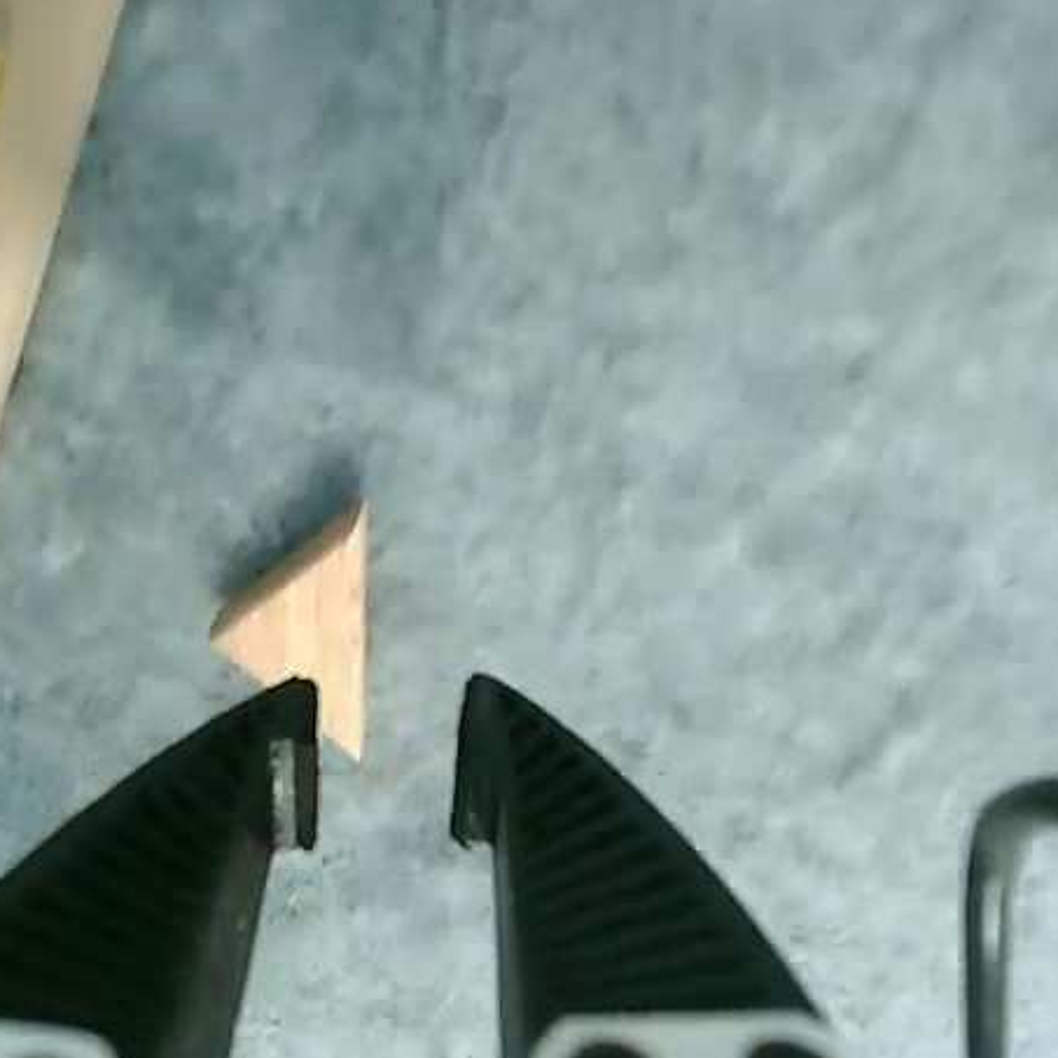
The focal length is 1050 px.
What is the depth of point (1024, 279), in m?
0.135
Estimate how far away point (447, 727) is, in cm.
18.3
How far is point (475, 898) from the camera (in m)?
0.203
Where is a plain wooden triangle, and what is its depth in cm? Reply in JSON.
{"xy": [295, 624], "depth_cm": 16.4}
